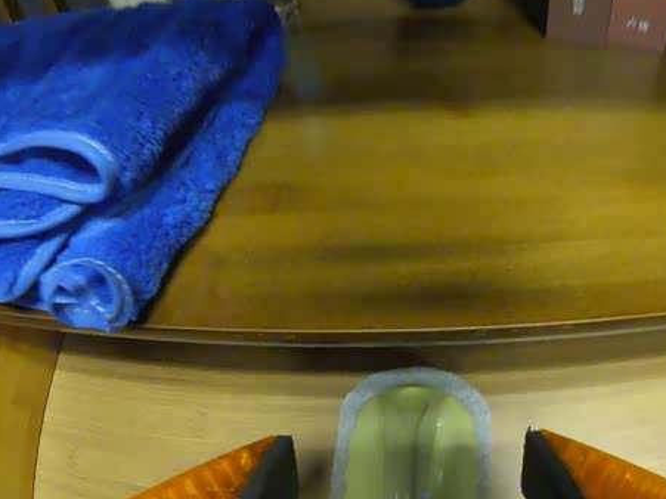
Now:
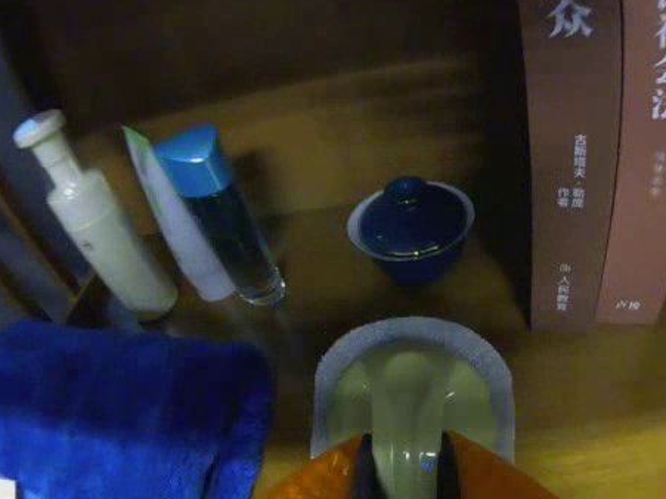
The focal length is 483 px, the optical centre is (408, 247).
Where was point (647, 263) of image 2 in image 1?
out of view
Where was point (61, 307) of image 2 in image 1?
hidden
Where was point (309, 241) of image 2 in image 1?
out of view
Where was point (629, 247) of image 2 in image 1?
out of view
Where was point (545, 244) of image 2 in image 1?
out of view
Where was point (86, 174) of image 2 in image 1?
out of view
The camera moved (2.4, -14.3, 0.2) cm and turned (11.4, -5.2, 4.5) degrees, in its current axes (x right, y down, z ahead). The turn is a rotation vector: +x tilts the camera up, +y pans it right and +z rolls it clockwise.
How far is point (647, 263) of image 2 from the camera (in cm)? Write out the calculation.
In image 1: out of view, so can't triangulate
Estimated depth ~ 21.3 cm
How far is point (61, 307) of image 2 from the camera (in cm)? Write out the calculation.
In image 1: hidden, so can't triangulate
Estimated depth ~ 30.4 cm
